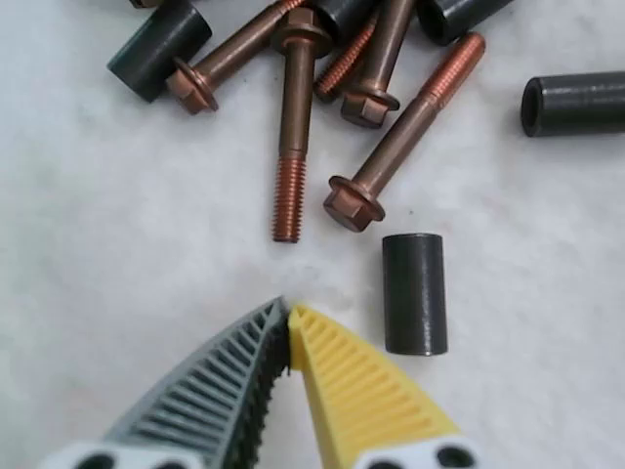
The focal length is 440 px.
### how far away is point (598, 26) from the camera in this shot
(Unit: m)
Roughly 0.146 m.

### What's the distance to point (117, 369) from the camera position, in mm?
150 mm, roughly.

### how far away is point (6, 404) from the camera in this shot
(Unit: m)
Depth: 0.154 m.

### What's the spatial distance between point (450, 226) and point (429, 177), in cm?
About 1.8 cm apart.

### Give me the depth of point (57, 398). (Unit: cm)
15.1 cm, roughly.

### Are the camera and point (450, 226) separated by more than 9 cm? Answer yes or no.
Yes

